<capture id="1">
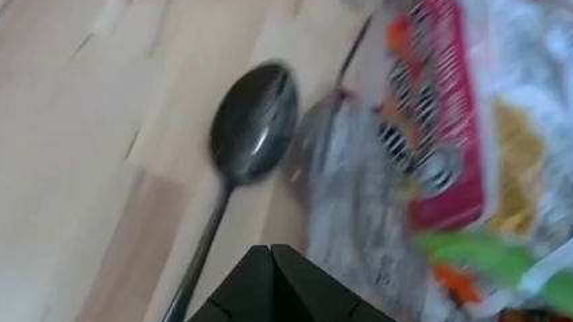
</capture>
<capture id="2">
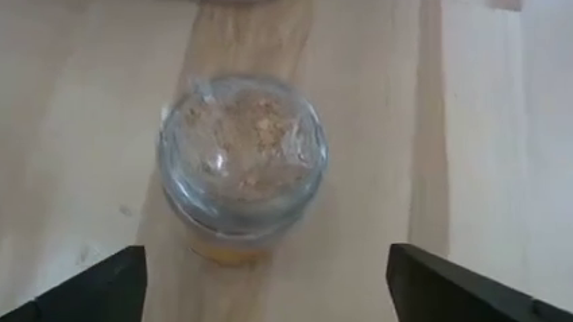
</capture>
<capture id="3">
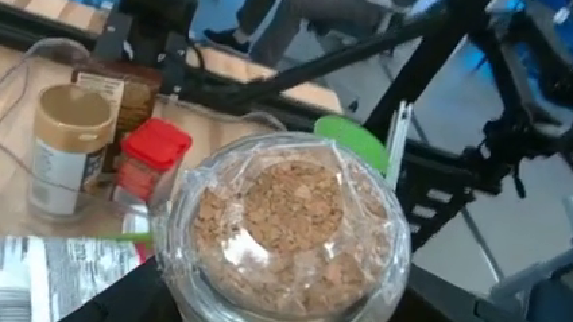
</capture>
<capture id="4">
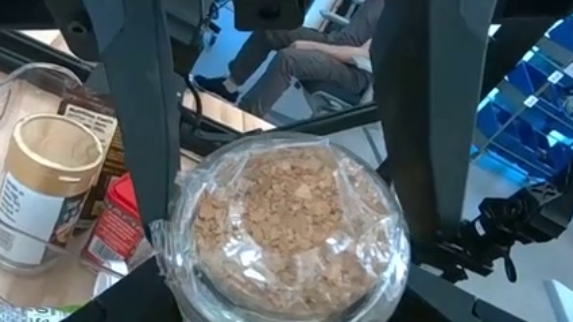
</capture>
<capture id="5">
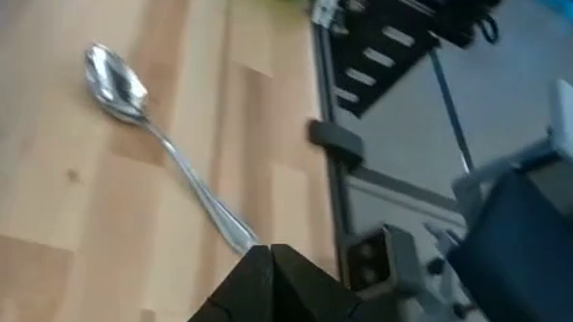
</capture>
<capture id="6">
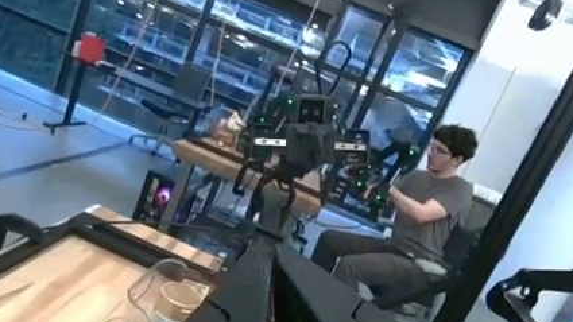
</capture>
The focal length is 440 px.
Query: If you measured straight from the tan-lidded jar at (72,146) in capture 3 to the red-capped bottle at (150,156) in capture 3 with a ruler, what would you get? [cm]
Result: 6.9
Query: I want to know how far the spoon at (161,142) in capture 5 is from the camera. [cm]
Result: 31.0
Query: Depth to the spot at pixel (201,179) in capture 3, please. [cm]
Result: 7.1
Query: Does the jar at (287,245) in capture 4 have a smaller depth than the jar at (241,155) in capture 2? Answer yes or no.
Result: yes
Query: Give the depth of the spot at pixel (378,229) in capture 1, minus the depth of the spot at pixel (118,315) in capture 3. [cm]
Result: 14.0
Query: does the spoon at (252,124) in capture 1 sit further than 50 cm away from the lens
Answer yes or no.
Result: no
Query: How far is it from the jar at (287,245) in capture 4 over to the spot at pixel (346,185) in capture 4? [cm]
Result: 1.5
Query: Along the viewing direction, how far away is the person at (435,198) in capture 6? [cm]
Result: 242.2
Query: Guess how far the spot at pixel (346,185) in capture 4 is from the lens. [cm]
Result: 7.1
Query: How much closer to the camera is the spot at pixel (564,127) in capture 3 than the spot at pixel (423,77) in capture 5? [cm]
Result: 176.9
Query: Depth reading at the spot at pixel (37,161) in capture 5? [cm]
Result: 25.3
